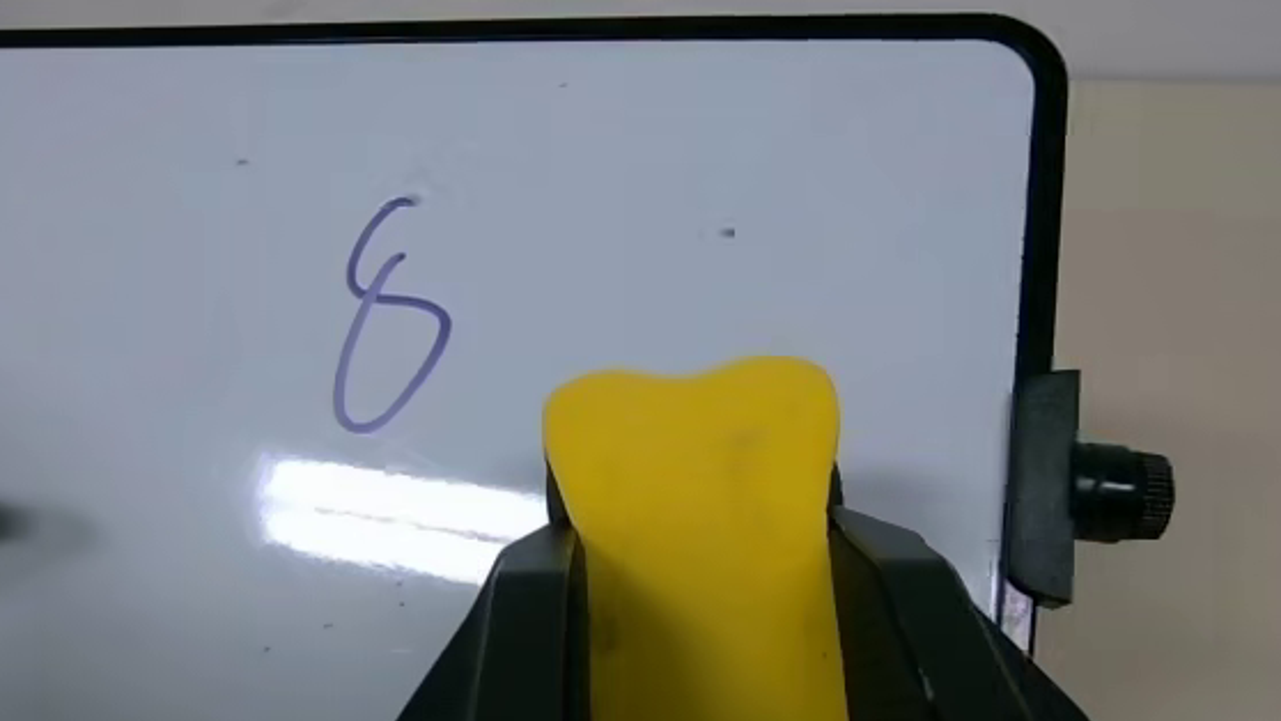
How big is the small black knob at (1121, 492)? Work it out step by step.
Real size ~ 1.2 cm
Endpoints: (1073, 492), (1174, 492)
Apparent size = 1174 - 1073 = 101 px
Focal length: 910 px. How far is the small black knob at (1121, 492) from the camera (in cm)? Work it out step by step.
Depth = focal length * real size / apparent size = 910 * 1.2 / 101 = 10.8 cm
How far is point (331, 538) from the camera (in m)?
0.136
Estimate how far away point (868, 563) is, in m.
0.083
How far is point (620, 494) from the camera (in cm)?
9.9
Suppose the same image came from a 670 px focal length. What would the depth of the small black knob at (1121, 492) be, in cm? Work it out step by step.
Depth = focal length * real size / apparent size = 670 * 1.2 / 101 = 8.0 cm
